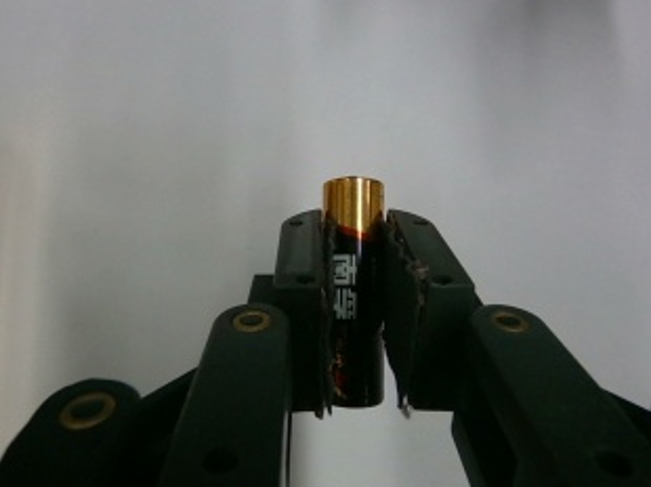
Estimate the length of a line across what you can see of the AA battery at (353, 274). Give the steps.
Physical size ~ 4.7 cm
Opposite edges: (353, 177), (353, 406)
Size in pixels = 406 - 177 = 229 px
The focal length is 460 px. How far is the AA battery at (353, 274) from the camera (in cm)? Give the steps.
Depth = focal length * physical size / size in pixels = 460 * 4.7 / 229 = 9.4 cm
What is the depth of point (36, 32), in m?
0.209
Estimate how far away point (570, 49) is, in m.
0.205
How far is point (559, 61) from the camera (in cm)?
20.4
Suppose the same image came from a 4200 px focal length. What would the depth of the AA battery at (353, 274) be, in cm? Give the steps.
Depth = focal length * physical size / size in pixels = 4200 * 4.7 / 229 = 86.2 cm
